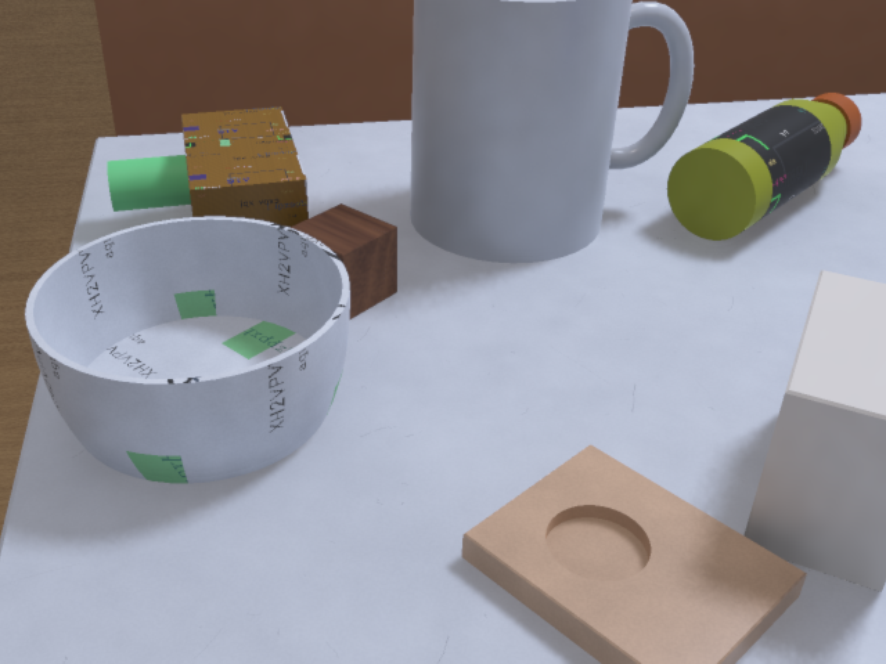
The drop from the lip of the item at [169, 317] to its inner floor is 3.9 centimetres.
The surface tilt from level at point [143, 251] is 88 deg.
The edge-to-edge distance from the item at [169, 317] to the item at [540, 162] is 8.8 centimetres.
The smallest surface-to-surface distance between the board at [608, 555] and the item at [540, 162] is 13.2 centimetres.
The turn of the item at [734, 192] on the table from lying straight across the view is 48 deg.
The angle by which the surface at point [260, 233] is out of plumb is 1 deg.
